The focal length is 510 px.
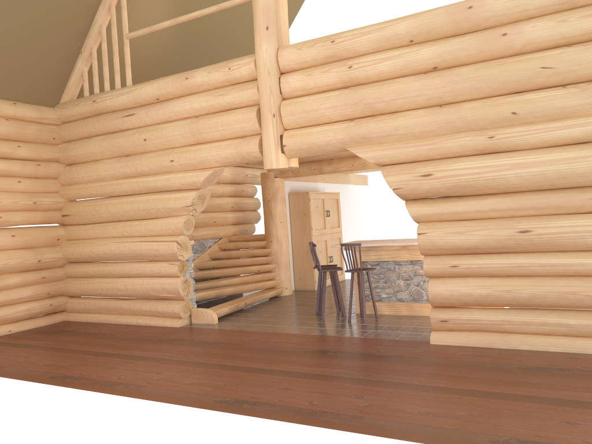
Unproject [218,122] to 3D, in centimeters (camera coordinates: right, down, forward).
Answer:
(-129, -165, 854)

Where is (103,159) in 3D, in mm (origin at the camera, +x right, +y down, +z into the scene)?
(-3783, -1223, 10089)

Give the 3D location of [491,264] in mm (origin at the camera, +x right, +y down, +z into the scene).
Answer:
(2497, 542, 6542)

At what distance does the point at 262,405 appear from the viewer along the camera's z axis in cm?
503

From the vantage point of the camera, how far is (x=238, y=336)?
26.4 ft

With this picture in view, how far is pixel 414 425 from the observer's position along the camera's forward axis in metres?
4.32

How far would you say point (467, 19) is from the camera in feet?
21.7

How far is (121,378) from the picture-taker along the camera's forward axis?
6.25 m

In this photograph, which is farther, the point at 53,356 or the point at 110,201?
the point at 110,201

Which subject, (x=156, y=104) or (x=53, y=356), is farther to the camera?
(x=156, y=104)

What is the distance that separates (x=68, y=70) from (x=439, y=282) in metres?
8.30

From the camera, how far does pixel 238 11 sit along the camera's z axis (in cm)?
1281

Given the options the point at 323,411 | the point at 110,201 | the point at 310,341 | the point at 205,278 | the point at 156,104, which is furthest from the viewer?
the point at 205,278

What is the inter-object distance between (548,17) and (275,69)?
150 inches

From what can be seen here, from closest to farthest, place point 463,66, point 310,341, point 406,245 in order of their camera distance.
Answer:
point 463,66, point 310,341, point 406,245

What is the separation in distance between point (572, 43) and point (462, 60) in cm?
127

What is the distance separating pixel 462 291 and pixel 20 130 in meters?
8.50

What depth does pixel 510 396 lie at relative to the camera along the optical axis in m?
4.84

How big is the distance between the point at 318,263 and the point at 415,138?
304cm

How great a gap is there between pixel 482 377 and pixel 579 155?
284 centimetres

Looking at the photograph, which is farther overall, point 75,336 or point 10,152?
point 10,152

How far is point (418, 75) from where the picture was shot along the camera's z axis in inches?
276

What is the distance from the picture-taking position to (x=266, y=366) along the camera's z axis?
632 centimetres
